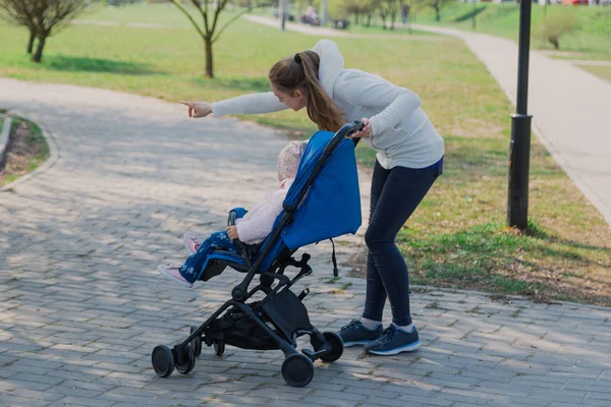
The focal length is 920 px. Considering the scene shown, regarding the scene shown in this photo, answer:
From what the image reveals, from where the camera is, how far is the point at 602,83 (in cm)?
2302

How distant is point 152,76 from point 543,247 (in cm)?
1753

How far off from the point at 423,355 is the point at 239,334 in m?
1.05

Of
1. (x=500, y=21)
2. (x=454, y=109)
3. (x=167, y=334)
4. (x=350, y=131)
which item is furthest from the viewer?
(x=500, y=21)

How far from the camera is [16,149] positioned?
39.4ft

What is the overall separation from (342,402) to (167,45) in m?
35.3

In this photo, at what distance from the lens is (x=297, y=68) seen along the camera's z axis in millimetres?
4375

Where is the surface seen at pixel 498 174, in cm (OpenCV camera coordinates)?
(232, -35, 1103)

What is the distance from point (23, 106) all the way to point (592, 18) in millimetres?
37407

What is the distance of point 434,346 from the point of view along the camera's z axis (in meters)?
5.05

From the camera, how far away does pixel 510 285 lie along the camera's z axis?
6.25 meters

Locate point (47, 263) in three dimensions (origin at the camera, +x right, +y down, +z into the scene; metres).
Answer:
(-1.92, 0.44, 6.82)

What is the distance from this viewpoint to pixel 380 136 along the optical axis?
179 inches

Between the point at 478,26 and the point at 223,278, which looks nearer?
the point at 223,278

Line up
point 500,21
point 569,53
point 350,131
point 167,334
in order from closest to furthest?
point 350,131, point 167,334, point 569,53, point 500,21

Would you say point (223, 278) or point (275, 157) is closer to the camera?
point (223, 278)

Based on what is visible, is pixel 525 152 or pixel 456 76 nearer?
pixel 525 152

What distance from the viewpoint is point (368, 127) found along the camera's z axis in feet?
14.1

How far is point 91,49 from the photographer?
34.0 m

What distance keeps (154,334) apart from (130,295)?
2.82ft

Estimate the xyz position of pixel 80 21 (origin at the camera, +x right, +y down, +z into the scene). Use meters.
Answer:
(-15.48, -12.53, 63.22)

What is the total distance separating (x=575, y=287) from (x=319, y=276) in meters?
1.79

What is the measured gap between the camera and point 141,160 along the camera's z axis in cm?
1141
